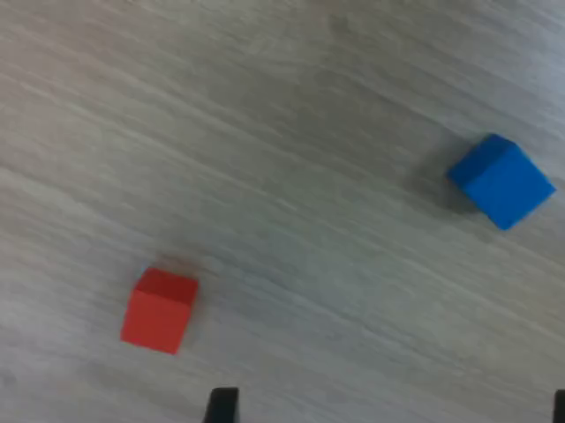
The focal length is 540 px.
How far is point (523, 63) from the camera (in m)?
0.22
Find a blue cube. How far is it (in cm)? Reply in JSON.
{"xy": [497, 175], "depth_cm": 20.8}
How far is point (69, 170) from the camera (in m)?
0.24
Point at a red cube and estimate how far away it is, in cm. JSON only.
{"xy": [160, 307], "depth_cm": 22.8}
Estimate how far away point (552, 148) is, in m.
0.23
